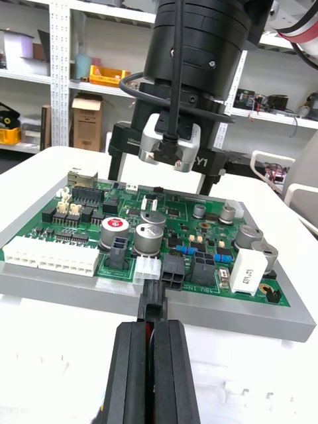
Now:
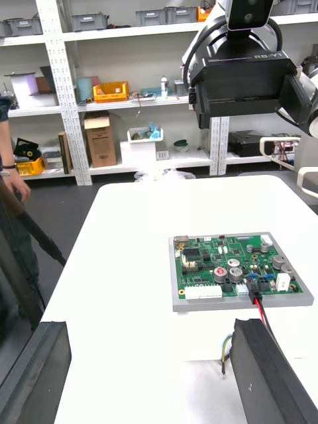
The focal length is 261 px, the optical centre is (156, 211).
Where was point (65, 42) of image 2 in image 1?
[71, 10]
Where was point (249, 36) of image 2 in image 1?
out of view
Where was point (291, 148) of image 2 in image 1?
[281, 178]
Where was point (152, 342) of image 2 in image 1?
out of view
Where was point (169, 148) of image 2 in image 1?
hidden
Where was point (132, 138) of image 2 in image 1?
hidden
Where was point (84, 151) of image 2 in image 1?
[67, 131]
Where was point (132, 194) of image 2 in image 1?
[86, 162]
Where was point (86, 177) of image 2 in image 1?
hidden
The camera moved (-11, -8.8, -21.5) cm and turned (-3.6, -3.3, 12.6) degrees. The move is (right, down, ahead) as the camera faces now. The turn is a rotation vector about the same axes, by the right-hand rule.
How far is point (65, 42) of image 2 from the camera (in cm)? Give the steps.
In image 1: (71, 10)
Lens distortion: small
Corrected for the turn = (71, 10) rotated by (3.6, 3.3, -12.6) degrees = (39, 11)
Disparity in y = 11 − 42 = -31 px
Pixels from centre = 11 − 211 = -200 px
Depth = (focal length × move down − pixels from centre × move ahead) / disparity = (261 × (-8.8) − (-200) × (-21.5)) / (-31) = (-2296.8 − 4300) / (-31) = -6596.8 / (-31) = 212.8 cm
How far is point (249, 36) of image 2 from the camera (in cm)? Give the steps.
In image 1: out of view, so can't triangulate
Depth ≈ 30.3 cm
